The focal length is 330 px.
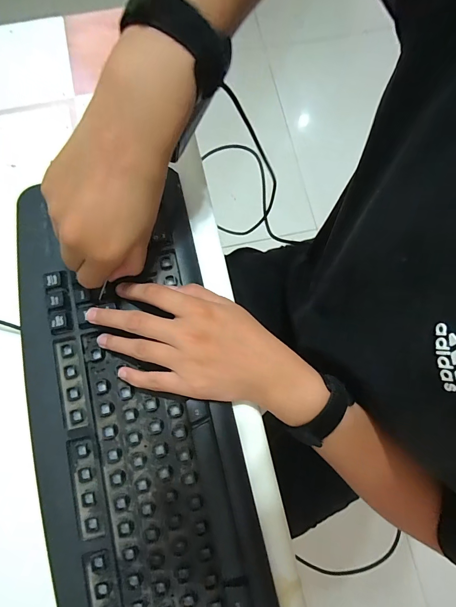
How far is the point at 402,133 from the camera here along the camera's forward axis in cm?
23.0

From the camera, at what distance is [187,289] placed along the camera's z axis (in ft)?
0.919

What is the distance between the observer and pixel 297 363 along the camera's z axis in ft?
0.912

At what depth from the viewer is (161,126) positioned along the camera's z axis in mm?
212

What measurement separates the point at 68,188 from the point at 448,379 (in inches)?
10.64

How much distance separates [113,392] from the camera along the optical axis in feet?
0.898

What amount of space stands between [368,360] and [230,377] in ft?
0.372

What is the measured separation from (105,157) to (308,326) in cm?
24.7

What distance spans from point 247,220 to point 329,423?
0.426 metres

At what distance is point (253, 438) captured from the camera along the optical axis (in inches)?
11.02

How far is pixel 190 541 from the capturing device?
0.798ft

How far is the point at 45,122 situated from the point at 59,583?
0.431 meters

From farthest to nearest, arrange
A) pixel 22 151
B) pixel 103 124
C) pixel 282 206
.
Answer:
pixel 282 206 → pixel 22 151 → pixel 103 124

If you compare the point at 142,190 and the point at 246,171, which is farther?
the point at 246,171

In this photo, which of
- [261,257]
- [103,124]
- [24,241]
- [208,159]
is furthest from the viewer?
[261,257]

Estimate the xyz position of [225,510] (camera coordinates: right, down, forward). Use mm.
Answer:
(-2, 170, 253)

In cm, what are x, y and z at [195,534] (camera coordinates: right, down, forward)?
(-2.5, 18.5, 24.5)

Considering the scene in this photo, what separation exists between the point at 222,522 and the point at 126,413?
0.118 metres

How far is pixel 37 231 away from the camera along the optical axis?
302 mm

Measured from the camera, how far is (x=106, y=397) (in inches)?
10.70

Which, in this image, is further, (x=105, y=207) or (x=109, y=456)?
(x=109, y=456)

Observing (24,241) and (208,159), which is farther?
(208,159)

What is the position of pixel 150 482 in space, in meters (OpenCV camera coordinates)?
(-0.064, 0.148, 0.255)
